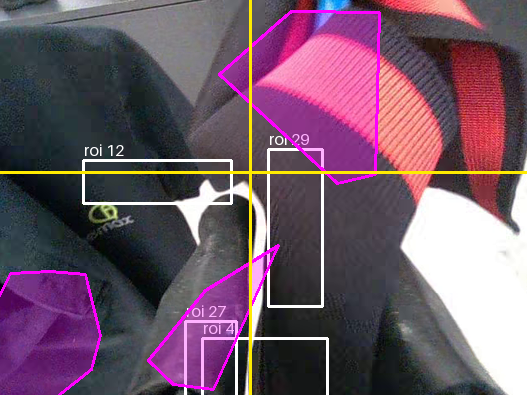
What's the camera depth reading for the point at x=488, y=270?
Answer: 74.4 centimetres
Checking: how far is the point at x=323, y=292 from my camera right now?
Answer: 5.5 centimetres
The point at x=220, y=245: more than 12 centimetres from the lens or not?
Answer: No
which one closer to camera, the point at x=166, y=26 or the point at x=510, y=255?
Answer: The point at x=166, y=26
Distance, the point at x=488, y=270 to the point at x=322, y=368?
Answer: 85.9 centimetres
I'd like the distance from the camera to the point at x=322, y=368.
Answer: 5.6 centimetres
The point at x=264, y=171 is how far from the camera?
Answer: 6.1 centimetres
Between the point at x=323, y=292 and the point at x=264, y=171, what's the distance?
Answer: 2.3 centimetres
